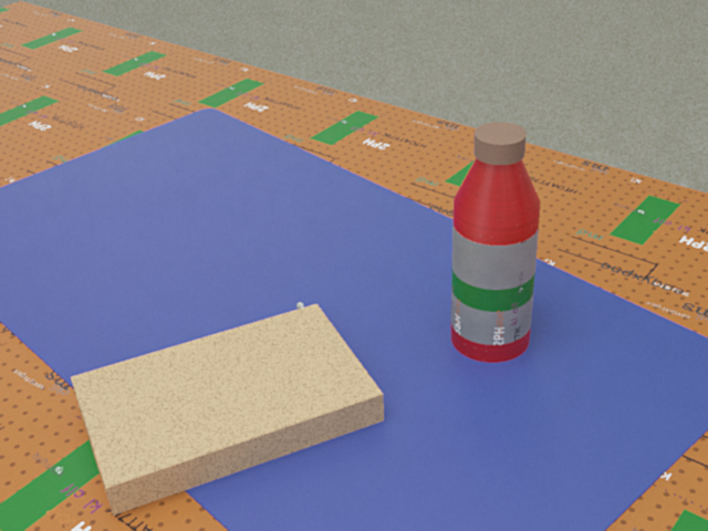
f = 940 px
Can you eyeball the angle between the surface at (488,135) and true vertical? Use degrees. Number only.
90
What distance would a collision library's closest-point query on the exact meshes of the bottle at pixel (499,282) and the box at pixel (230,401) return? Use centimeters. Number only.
7.2
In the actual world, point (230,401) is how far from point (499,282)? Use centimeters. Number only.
17.7
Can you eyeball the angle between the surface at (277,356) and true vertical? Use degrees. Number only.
90
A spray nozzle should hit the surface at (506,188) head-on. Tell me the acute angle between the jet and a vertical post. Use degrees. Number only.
66
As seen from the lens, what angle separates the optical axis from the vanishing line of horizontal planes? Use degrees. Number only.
34
